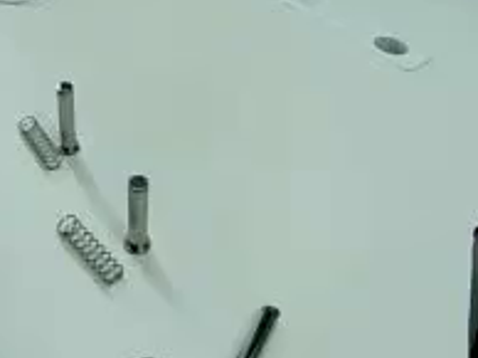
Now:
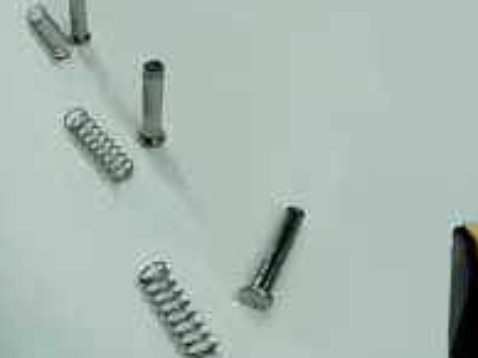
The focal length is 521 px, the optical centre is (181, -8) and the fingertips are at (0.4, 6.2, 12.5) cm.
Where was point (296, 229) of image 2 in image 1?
[271, 327]
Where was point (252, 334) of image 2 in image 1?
out of view
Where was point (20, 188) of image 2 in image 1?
[15, 289]
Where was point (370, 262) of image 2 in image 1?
[343, 353]
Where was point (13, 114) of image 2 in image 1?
[6, 219]
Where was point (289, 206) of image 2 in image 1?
[265, 305]
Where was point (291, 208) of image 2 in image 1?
[267, 307]
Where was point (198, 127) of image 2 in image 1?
[183, 236]
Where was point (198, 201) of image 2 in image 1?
[183, 303]
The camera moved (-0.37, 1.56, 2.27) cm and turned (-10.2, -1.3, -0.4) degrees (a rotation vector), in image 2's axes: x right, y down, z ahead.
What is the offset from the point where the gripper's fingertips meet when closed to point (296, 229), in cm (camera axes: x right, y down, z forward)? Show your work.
Match in image 1: (271, 327)
Lens distortion: too large to triangulate
Estimated depth ≈ 24.4 cm
Right of the camera ≈ 5.9 cm
Down from the camera ≈ 12.2 cm
From the fingertips = (right, down, depth) − fingertips = (5.9, 12.2, 24.4) − (0.4, 6.2, 12.5) = (5.5, 6.0, 11.9) cm
Between the fingers? no
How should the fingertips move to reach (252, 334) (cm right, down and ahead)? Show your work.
Match in image 1: out of view, so can't triangulate
Estimated depth ≈ 19.9 cm
Right of the camera ≈ 3.2 cm
Down from the camera ≈ 15.5 cm
From the fingertips = (right, down, depth) − fingertips = (3.2, 15.5, 19.9) − (0.4, 6.2, 12.5) = (2.8, 9.3, 7.4) cm
Between the fingers? no
